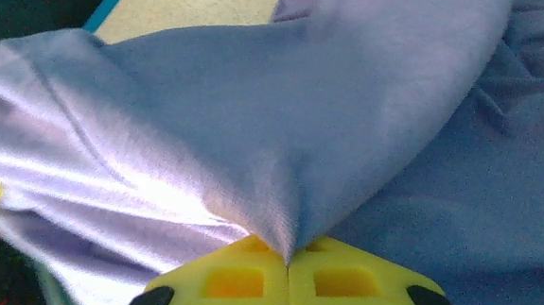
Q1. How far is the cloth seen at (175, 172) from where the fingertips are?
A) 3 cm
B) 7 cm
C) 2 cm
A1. A

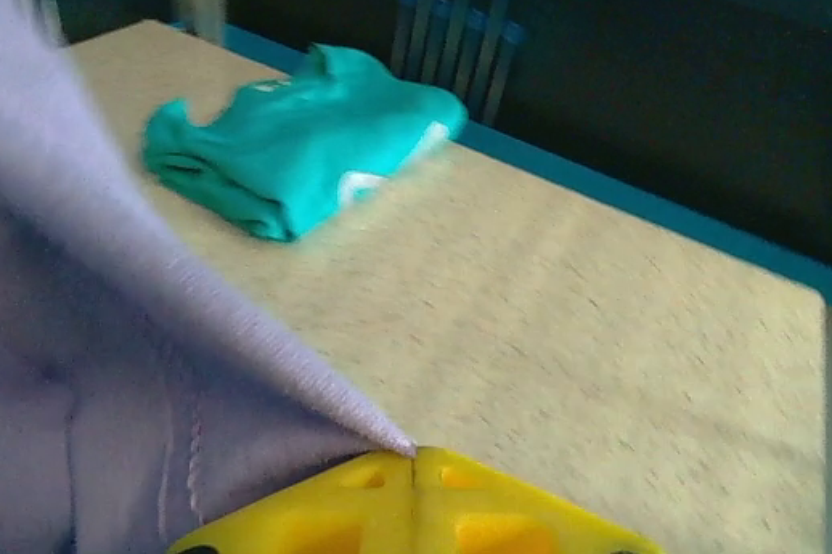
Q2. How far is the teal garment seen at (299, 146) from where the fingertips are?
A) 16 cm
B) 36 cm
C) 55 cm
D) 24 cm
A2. B

